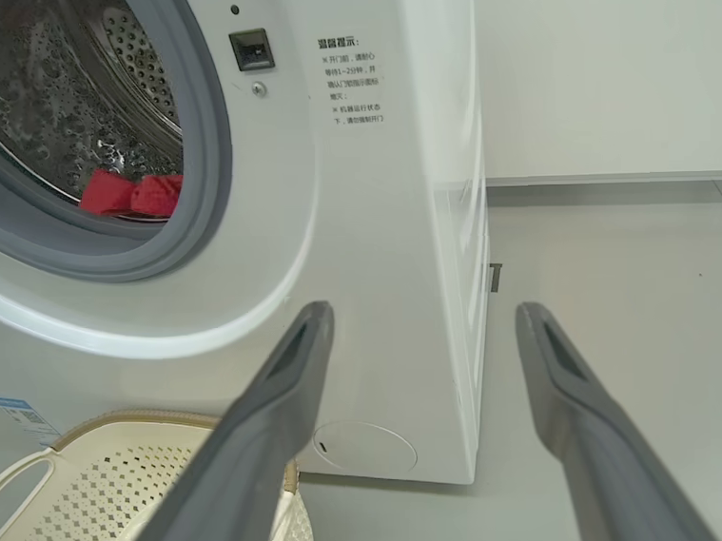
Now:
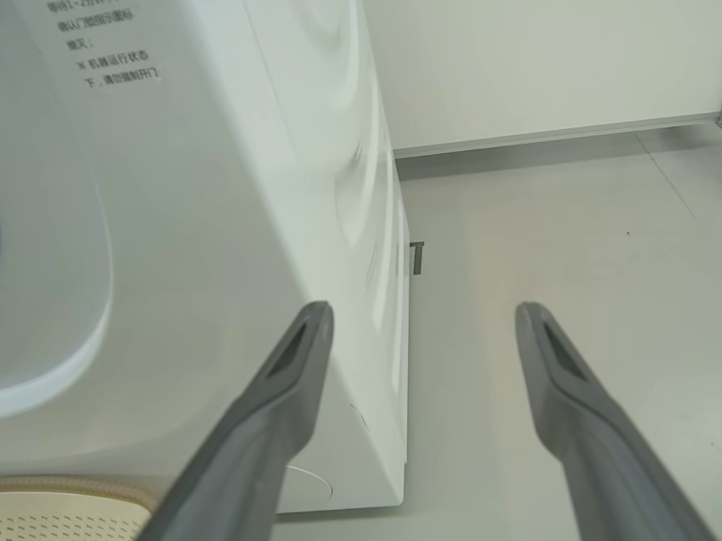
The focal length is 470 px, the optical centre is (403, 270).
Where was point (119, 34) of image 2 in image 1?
[365, 93]
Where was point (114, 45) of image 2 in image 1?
[360, 99]
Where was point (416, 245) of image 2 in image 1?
[494, 266]
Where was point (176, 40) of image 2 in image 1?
[401, 99]
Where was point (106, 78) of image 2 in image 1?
[348, 119]
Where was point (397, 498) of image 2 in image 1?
[469, 479]
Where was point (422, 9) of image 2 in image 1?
[524, 55]
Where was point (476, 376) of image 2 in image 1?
hidden
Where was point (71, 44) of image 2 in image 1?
[333, 95]
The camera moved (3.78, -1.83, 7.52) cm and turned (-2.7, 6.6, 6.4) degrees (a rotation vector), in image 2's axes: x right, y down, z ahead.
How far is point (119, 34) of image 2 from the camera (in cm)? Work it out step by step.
Match in image 1: (365, 93)
Lens distortion: small
With the camera's turn undone = (365, 93) rotated by (2.7, -6.6, -6.4) degrees = (287, 72)
Disparity in x = 287 - 119 = 168 px
Pixels from centre = 287 - 403 = -116 px
Depth = (focal length × move right - pixels from centre × move ahead) / disparity = (470 × 3.78 - (-116) × 7.52) / 168 = (1776.6 - (-872.32)) / 168 = 2648.92 / 168 = 15.8 cm
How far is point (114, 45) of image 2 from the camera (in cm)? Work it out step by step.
Match in image 1: (360, 99)
Lens distortion: small
With the camera's turn undone = (360, 99) rotated by (2.7, -6.6, -6.4) degrees = (282, 79)
Disparity in x = 282 - 114 = 168 px
Pixels from centre = 282 - 403 = -121 px
Depth = (focal length × move right - pixels from centre × move ahead) / disparity = (470 × 3.78 - (-121) × 7.52) / 168 = (1776.6 - (-909.92)) / 168 = 2686.52 / 168 = 16.0 cm
